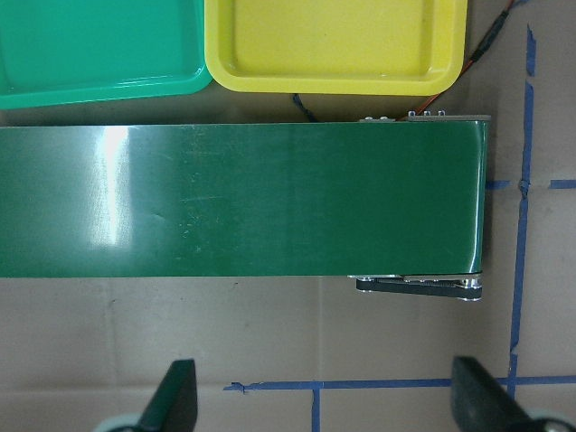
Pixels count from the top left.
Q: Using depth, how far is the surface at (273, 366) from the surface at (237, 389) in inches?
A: 2.1 in.
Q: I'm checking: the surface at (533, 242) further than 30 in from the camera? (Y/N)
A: N.
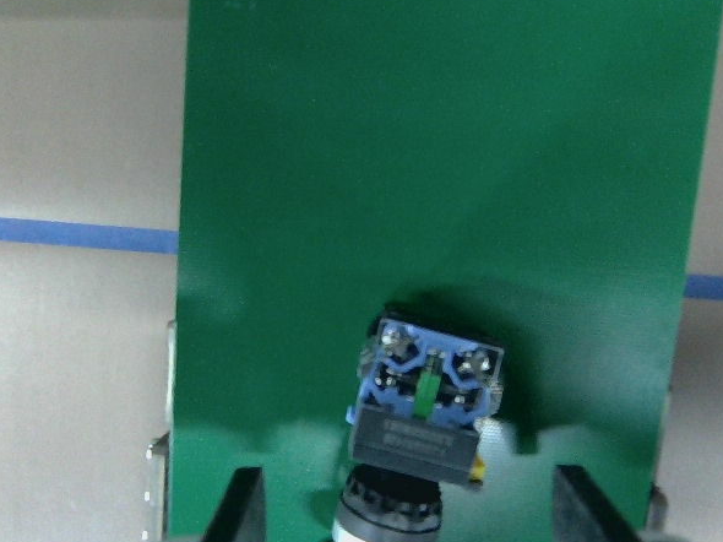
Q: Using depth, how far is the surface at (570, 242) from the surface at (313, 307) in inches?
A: 3.2 in.
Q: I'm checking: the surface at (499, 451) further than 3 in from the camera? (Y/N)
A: Y.
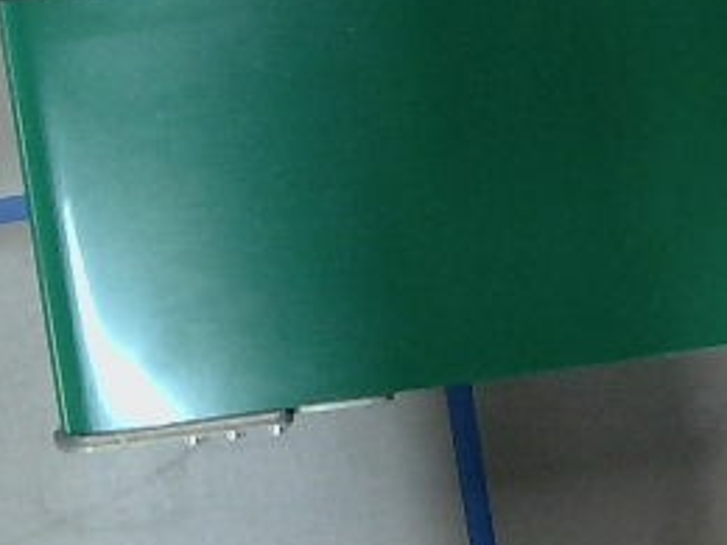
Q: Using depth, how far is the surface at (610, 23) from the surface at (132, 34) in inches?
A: 6.2 in.
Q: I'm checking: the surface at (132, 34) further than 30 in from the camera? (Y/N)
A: N.
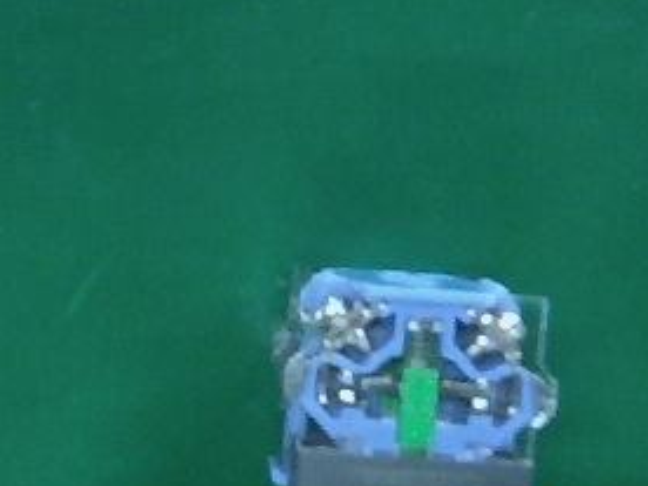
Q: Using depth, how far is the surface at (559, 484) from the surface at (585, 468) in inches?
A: 0.2 in.
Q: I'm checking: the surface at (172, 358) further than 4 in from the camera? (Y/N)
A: Y.
